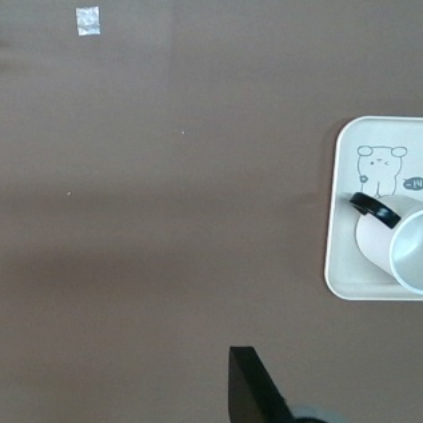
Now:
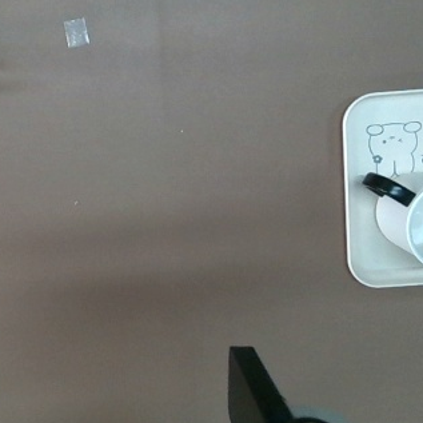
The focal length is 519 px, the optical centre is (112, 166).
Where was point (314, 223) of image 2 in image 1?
[297, 234]
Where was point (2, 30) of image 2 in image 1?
[10, 8]
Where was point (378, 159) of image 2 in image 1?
[364, 179]
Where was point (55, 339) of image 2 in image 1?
[33, 328]
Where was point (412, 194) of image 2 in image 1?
[398, 217]
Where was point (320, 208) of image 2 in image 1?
[305, 221]
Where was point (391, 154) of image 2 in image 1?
[377, 175]
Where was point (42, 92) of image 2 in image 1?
[45, 78]
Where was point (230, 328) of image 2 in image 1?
[206, 329]
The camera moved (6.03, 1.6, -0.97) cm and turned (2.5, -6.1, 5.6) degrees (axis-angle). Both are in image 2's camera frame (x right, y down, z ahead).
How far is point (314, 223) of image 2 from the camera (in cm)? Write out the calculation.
In image 1: (297, 234)
Lens distortion: small
Without the rotation = (297, 234) rotated by (-2.5, 6.1, -5.6) degrees = (371, 239)
Disparity in x = 371 - 314 = 57 px
Pixels from centre = 371 - 112 = 259 px
Depth = (focal length * move right - pixels from centre * move ahead) / disparity = (519 * 6.03 - 259 * (-0.97)) / 57 = (3129.57 - (-251.23)) / 57 = 3380.8 / 57 = 59.3 cm
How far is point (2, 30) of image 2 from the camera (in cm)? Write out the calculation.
In image 1: (10, 8)
Lens distortion: small
Without the rotation = (10, 8) rotated by (-2.5, 6.1, -5.6) degrees = (54, 42)
Disparity in x = 54 - 2 = 52 px
Pixels from centre = 54 - 112 = -58 px
Depth = (focal length * move right - pixels from centre * move ahead) / disparity = (519 * 6.03 - (-58) * (-0.97)) / 52 = (3129.57 - 56.26) / 52 = 3073.31 / 52 = 59.1 cm
